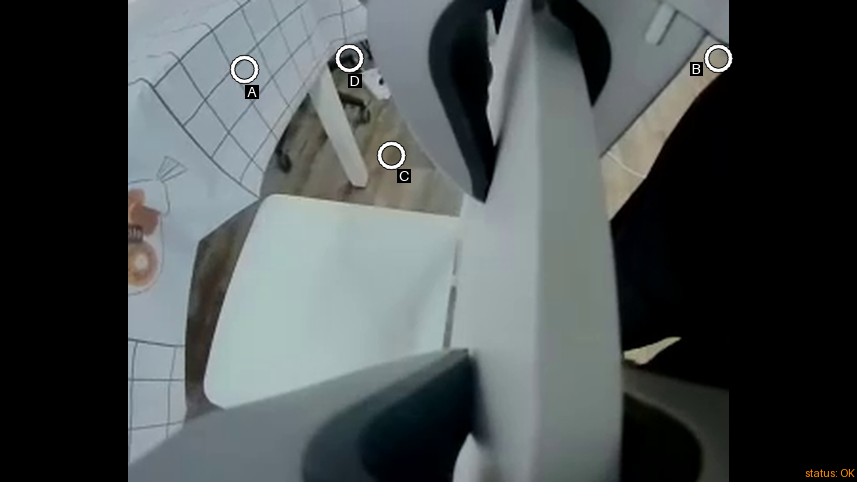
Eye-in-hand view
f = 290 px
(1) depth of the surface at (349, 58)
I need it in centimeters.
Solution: 127.2
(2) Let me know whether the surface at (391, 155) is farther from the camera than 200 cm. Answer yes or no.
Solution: No.
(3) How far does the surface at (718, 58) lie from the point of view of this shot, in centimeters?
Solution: 125.2
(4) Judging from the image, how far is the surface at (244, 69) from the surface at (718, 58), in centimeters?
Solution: 292.1
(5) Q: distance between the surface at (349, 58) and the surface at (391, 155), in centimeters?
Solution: 64.3
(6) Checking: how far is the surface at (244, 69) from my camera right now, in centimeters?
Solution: 38.2
